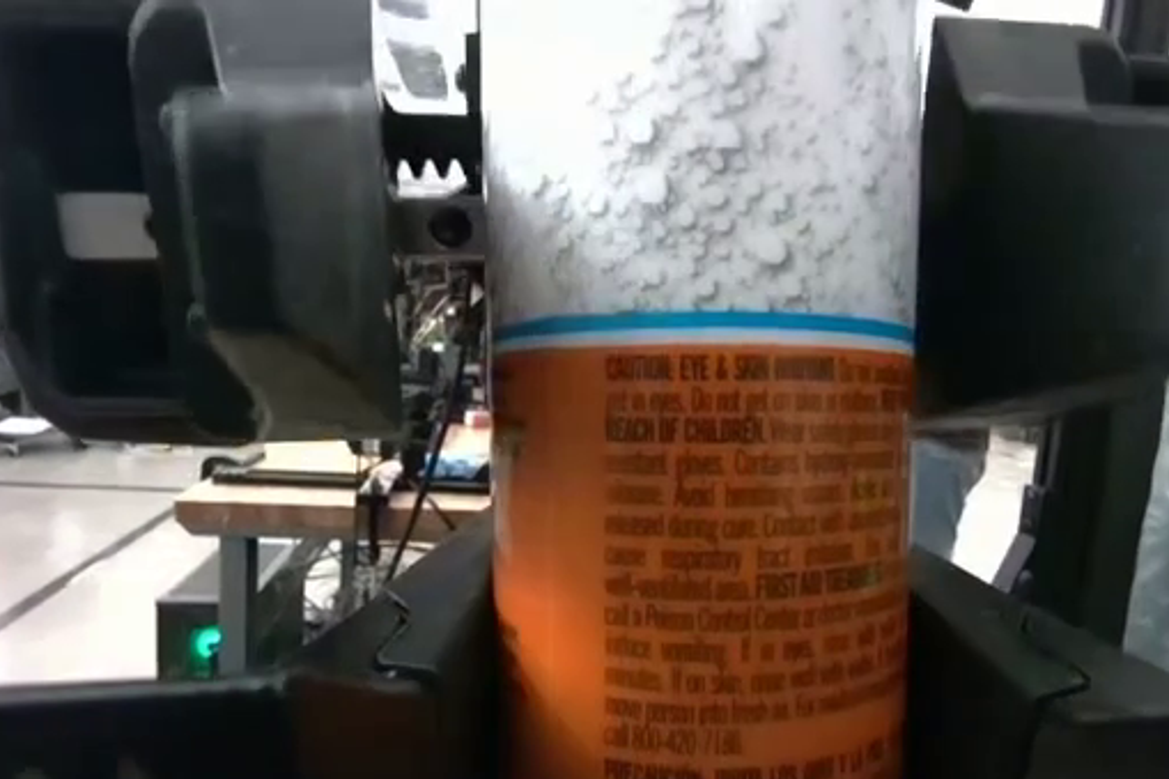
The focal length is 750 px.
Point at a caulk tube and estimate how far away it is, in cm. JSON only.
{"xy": [701, 122], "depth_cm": 6.5}
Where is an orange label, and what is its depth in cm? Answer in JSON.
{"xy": [701, 460], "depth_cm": 6.5}
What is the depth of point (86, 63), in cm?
9.9
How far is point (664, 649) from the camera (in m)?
0.065
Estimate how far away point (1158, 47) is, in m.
0.451
